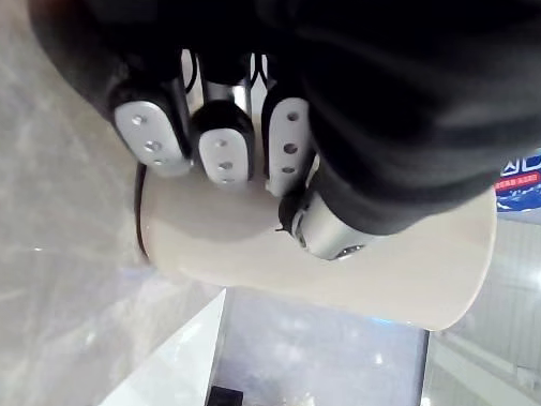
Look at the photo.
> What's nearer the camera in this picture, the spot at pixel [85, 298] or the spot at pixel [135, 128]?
the spot at pixel [135, 128]
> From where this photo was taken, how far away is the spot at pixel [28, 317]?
roughly 3.7 inches
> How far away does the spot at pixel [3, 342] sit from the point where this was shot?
roughly 3.4 inches
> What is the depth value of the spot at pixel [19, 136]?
roughly 3.1 inches
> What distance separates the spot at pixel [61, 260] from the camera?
roughly 4.0 inches
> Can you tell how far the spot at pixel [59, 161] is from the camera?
roughly 3.6 inches
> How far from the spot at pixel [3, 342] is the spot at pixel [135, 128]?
roughly 2.6 inches
